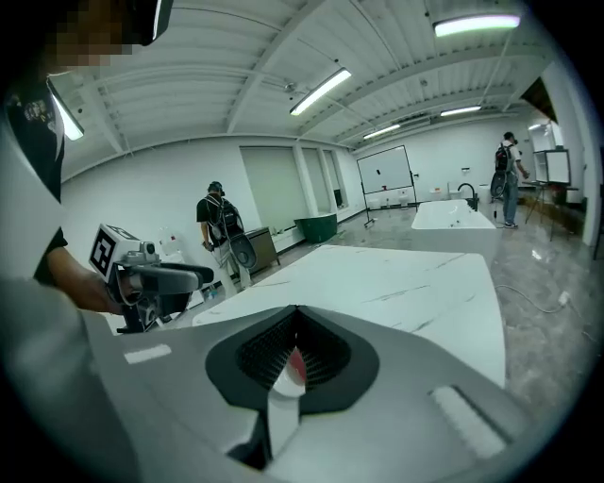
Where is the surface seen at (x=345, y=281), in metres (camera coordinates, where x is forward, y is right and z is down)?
(0.446, 0.154, 0.146)

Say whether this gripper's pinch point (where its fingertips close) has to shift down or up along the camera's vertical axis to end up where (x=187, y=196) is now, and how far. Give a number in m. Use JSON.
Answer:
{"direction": "up", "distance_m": 0.785}

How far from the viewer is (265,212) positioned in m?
3.244

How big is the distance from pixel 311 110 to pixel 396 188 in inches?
103.32

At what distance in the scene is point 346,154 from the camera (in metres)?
5.106

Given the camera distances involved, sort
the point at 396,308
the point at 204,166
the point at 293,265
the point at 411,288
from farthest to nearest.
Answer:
the point at 204,166
the point at 293,265
the point at 411,288
the point at 396,308

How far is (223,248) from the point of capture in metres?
1.797

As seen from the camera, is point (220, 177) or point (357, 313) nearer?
point (357, 313)

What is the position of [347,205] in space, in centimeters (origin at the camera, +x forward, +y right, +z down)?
(500.5, 178.0, -117.7)

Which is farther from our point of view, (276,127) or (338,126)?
(338,126)

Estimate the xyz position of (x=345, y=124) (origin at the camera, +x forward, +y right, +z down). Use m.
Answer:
(3.445, 1.377, -3.340)

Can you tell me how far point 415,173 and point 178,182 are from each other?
647.1 centimetres

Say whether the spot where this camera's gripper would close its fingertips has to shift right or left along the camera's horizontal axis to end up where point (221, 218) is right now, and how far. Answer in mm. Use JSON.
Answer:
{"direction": "left", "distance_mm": 955}

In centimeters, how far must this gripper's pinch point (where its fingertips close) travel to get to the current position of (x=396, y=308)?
31.4

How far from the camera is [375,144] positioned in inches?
166.13

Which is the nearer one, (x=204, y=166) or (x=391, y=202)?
(x=204, y=166)

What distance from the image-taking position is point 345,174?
196.86 inches

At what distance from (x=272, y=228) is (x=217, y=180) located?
158.6 centimetres

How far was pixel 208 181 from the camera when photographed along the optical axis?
2351 mm

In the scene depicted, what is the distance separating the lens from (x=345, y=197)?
16.374 ft

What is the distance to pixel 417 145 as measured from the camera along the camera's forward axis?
11.053 feet

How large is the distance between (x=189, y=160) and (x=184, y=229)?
4.285ft

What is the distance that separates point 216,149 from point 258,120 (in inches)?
41.79

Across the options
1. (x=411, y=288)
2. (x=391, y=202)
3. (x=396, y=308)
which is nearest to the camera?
(x=396, y=308)

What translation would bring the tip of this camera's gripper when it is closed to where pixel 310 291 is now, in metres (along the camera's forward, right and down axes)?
(0.338, 0.045, 0.125)

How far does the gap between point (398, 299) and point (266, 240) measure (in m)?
2.399

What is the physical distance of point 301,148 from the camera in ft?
12.795
